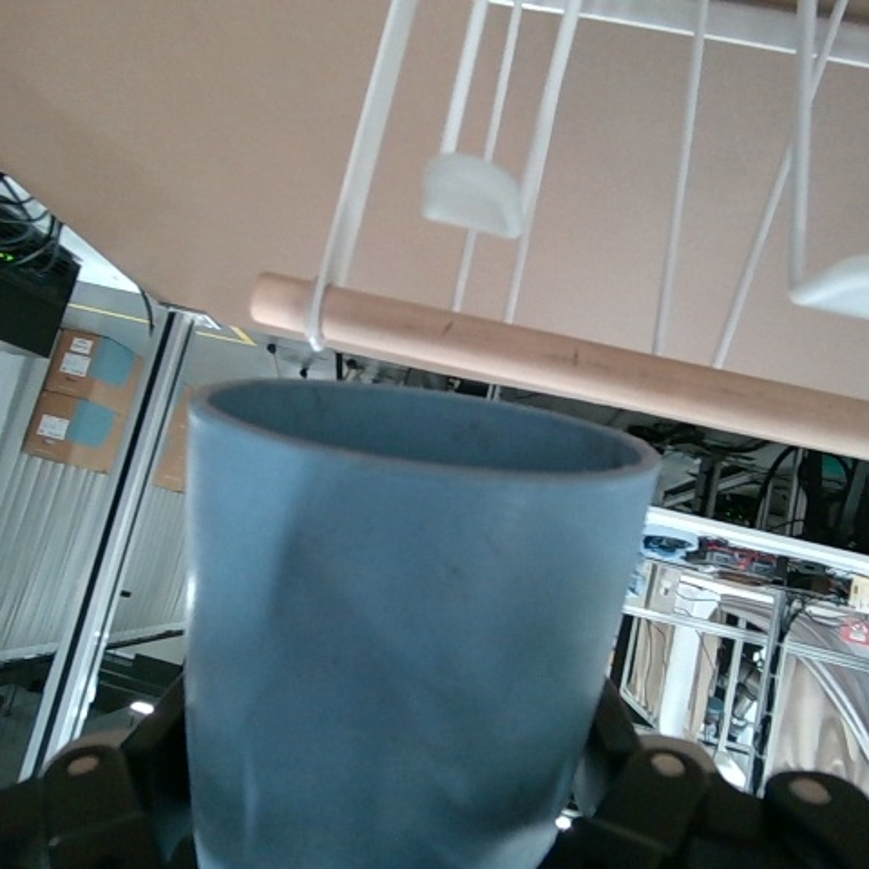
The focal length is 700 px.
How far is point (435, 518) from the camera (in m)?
0.095
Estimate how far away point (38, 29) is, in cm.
38.6
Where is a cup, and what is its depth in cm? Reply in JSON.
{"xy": [408, 625], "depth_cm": 9.9}
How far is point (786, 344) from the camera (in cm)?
56.1
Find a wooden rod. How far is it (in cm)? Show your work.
Pixel: (634, 372)
Edge pixels: (664, 417), (676, 360)
Apparent size = √((676 - 664)² + (417 - 360)²) = 58 px
Actual size ≈ 1.4 cm
Depth = focal length × actual size / apparent size = 700 × 1.4 / 58 = 16.9 cm
